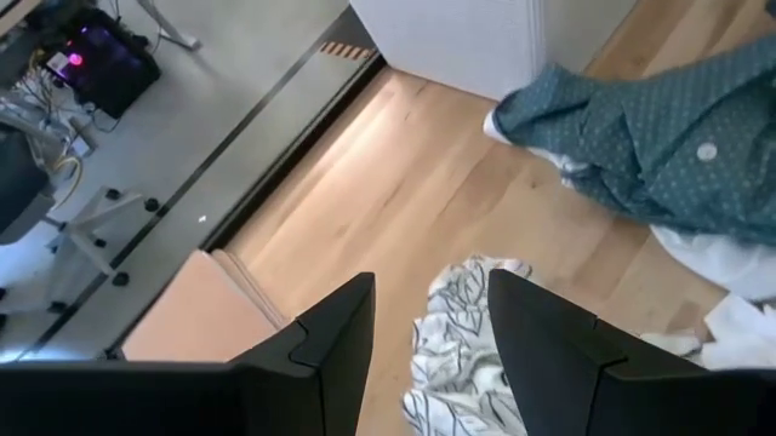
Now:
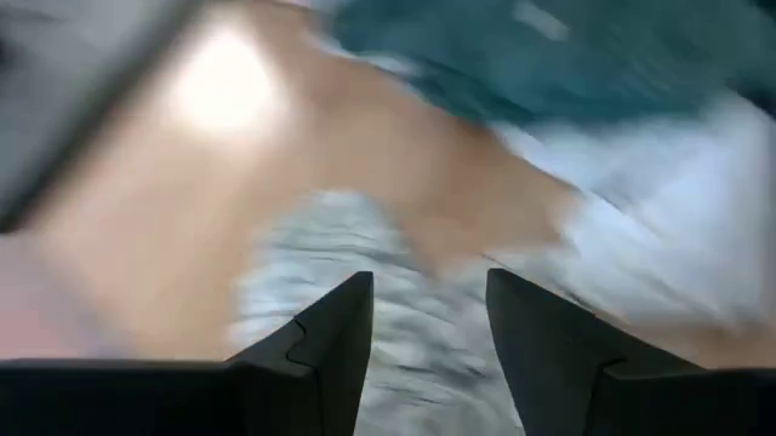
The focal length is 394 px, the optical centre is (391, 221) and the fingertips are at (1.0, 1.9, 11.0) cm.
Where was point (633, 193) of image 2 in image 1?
out of view
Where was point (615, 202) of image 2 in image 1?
[763, 308]
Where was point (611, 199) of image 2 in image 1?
[763, 306]
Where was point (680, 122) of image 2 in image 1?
out of view
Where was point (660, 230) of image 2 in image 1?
out of view
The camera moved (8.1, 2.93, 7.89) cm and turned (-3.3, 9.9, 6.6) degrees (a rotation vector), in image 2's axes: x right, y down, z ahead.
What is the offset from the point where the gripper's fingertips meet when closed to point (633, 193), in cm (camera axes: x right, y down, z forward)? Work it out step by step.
Match in image 1: out of view, so can't triangulate
Estimated depth: about 23.4 cm
Right of the camera: about 14.6 cm
Down from the camera: about -1.7 cm
Offset = (right, down, depth) - fingertips = (14.6, -1.7, 23.4) - (1.0, 1.9, 11.0) = (13.6, -3.6, 12.4) cm
Would the fingertips close on that exact spot? no
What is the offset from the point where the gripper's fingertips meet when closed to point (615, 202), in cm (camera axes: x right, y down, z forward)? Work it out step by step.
Match in image 1: (763, 308)
Lens distortion: small, but there's too little parallax to triangulate reliably
Estimated depth: about 23.8 cm
Right of the camera: about 13.7 cm
Down from the camera: about -1.2 cm
Offset = (right, down, depth) - fingertips = (13.7, -1.2, 23.8) - (1.0, 1.9, 11.0) = (12.7, -3.1, 12.8) cm
Would the fingertips close on that exact spot? no
